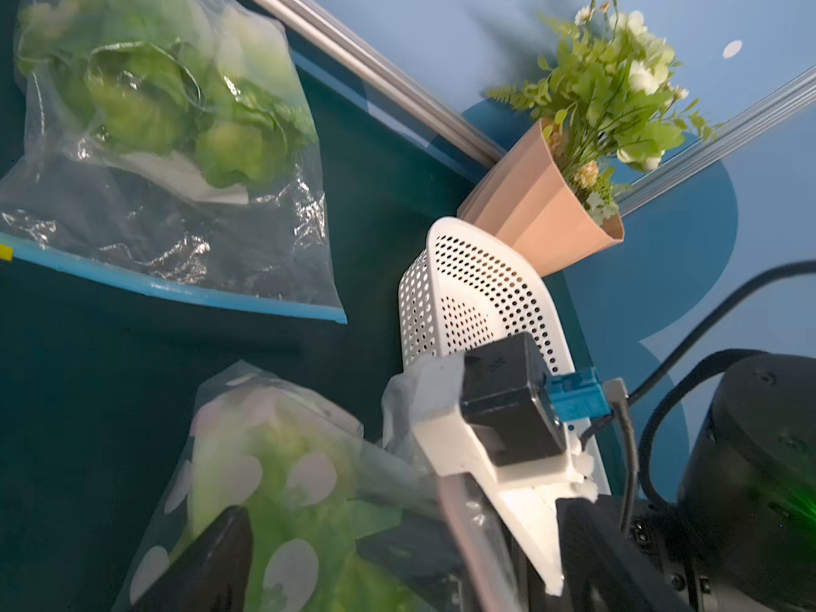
The gripper needs to line up with the chinese cabbages @ 147,106; what side-to-side move does that take (centimetres)? Answer in JSON. Positive means right.
Answer: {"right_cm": -18.1}
how far forward must the claw go to be level with the chinese cabbages @ 147,106
In centimetres, please. Answer in JSON.
Answer: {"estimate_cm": 24.5}
